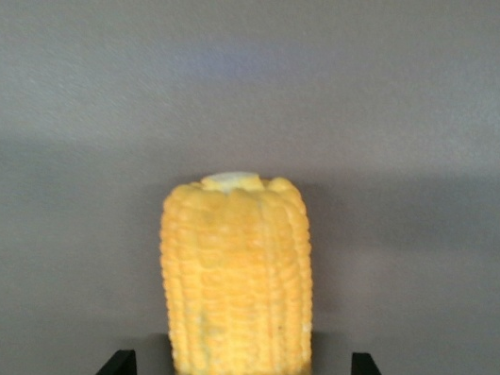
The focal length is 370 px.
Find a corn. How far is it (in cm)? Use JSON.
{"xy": [236, 246], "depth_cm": 10.7}
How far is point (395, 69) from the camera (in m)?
0.135
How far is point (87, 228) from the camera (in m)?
0.150
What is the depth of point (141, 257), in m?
0.152
